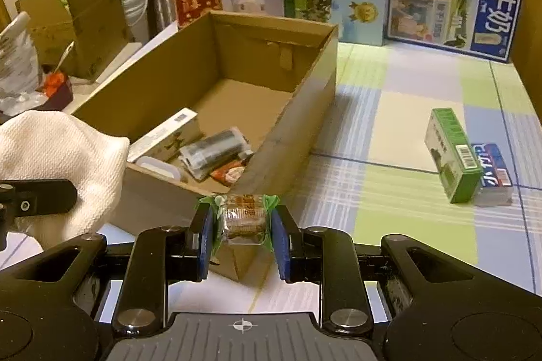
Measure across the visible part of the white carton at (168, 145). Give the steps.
Physical size: about 4.9 cm
Edges: (155, 127), (176, 157)
Apparent size = sqrt((176 - 155)^2 + (157 - 127)^2) = 37 px
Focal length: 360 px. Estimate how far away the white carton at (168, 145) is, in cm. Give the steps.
Depth = focal length * physical size / apparent size = 360 * 4.9 / 37 = 47.7 cm
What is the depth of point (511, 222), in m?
0.337
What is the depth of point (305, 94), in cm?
38.6
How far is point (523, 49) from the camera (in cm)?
65.2
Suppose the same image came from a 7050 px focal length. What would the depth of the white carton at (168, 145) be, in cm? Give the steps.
Depth = focal length * physical size / apparent size = 7050 * 4.9 / 37 = 933.6 cm
